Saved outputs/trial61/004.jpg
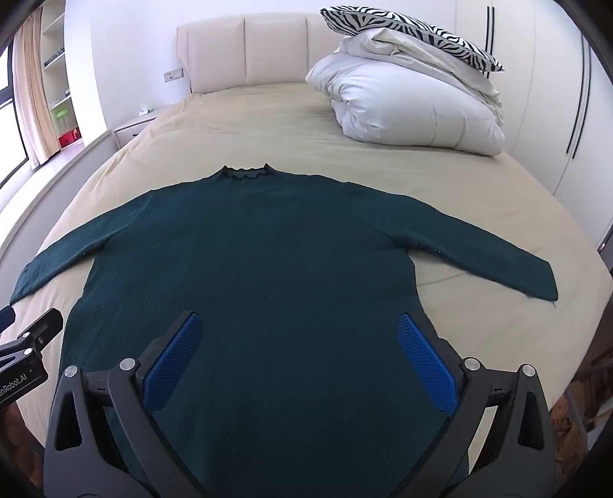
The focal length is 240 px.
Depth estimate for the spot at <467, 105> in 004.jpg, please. 45.0 centimetres.
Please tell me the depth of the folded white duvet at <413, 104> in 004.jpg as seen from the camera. 46.0 centimetres.
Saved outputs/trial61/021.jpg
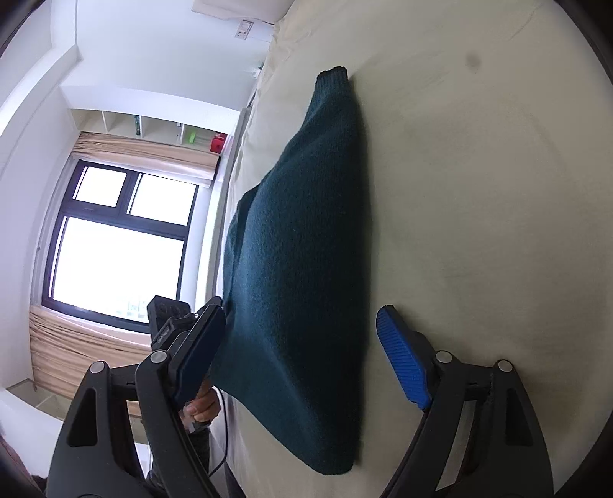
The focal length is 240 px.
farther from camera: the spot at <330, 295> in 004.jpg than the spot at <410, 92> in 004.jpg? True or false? False.
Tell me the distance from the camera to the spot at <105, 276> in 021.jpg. 180.6 centimetres.
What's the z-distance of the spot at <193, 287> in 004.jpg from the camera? 25.2 centimetres.
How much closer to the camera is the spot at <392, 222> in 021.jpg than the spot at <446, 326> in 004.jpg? 10.1 centimetres.
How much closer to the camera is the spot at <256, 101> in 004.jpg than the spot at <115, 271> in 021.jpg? 93.1 centimetres.
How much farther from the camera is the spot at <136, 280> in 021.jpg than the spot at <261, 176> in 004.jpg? 157.5 centimetres.
